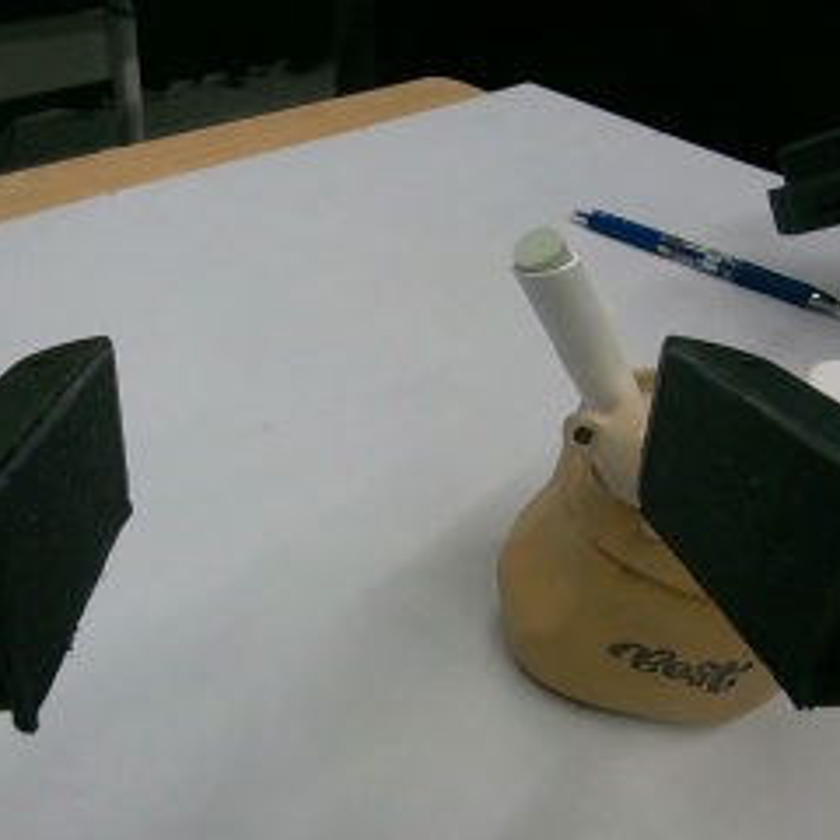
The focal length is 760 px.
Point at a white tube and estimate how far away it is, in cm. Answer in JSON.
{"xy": [551, 274], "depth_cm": 15.1}
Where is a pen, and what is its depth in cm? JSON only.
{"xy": [628, 232], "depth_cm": 43.6}
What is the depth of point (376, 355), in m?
0.341
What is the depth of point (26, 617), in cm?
7.9
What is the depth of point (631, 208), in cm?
47.7
